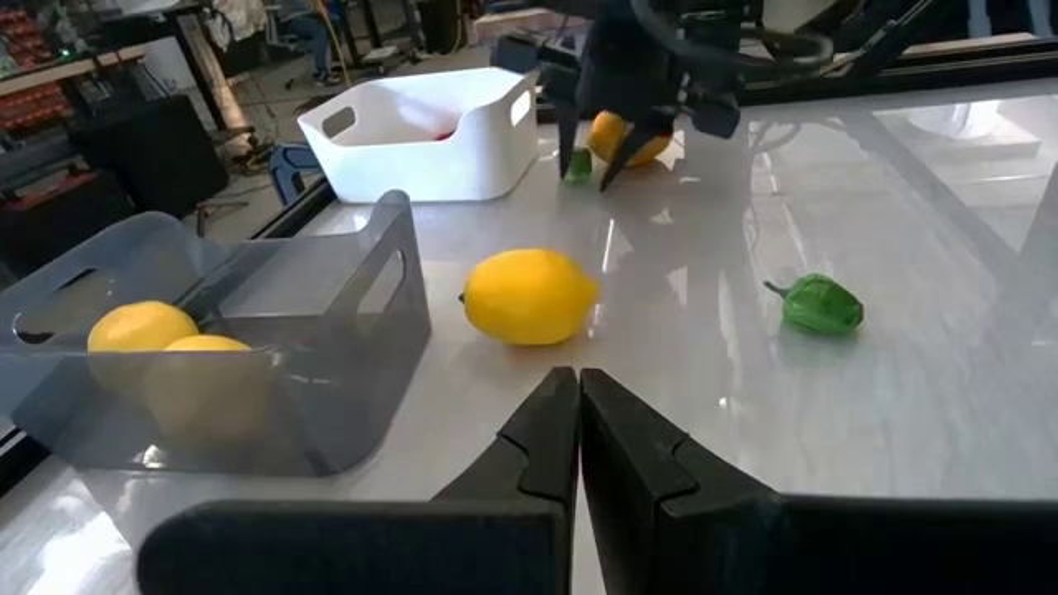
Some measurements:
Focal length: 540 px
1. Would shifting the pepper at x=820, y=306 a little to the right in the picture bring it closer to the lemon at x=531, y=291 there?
no
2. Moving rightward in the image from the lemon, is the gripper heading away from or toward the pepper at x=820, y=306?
toward
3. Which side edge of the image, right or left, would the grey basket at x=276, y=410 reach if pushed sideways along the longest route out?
right
